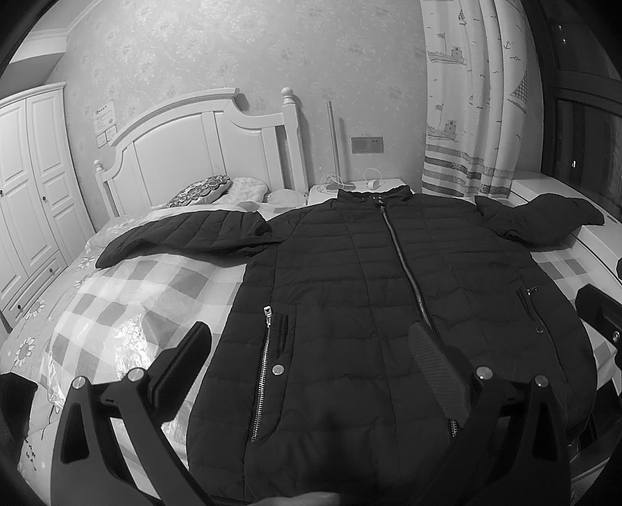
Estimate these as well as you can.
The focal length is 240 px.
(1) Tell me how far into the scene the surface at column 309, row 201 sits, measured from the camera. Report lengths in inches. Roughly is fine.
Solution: 44 inches
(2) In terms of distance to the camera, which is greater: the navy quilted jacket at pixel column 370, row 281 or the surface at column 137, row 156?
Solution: The surface at column 137, row 156
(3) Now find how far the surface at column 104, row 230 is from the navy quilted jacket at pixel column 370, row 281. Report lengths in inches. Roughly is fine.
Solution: 65 inches
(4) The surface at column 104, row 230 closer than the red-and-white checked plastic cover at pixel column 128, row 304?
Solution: No
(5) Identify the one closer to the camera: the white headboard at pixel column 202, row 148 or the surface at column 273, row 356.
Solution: The surface at column 273, row 356
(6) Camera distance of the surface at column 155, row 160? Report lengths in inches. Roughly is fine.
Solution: 47 inches
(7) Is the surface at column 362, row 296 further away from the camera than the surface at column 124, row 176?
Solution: No
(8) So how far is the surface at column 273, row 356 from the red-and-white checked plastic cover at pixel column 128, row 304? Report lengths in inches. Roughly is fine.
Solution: 11 inches
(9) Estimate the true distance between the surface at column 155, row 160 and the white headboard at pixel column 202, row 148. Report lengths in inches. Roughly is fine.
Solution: 14 inches
